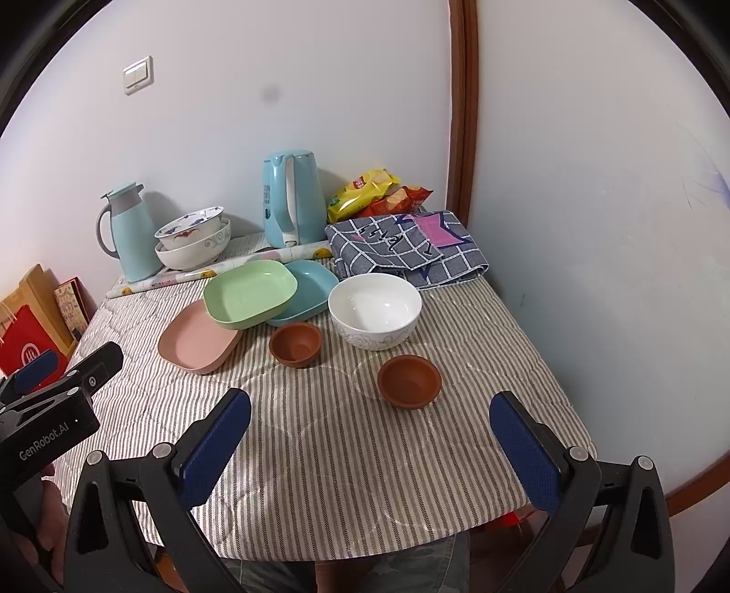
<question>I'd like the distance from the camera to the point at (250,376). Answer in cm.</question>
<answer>34.4 centimeters</answer>
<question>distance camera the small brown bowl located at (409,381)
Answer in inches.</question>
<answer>12.7 inches</answer>
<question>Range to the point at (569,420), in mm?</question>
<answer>279 millimeters</answer>
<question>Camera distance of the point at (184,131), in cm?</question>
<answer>46.2 centimeters</answer>
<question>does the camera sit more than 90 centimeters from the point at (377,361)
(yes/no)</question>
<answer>No</answer>
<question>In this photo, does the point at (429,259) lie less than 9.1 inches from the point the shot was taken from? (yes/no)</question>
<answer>No</answer>
